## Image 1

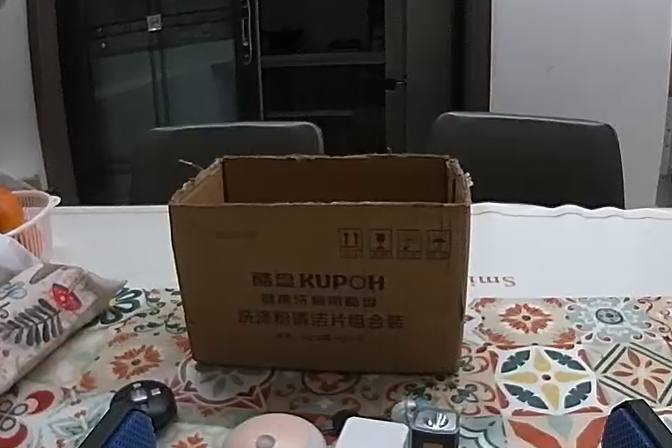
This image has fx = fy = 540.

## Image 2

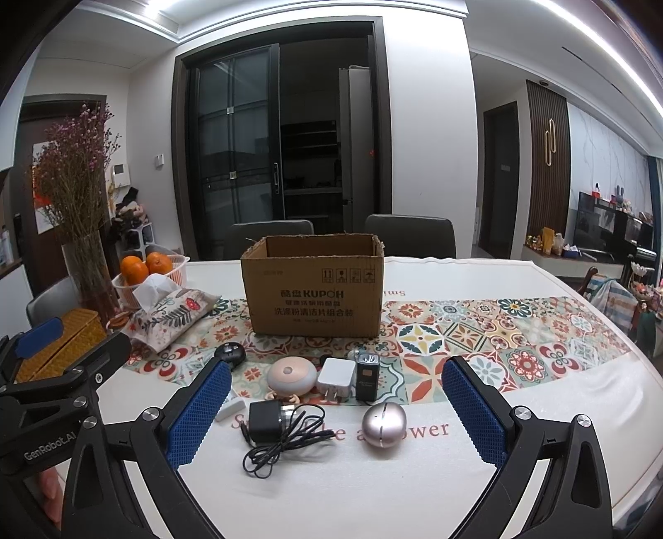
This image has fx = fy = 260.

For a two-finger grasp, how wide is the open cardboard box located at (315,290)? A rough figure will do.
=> The breadth of the open cardboard box located at (315,290) is about 232 mm.
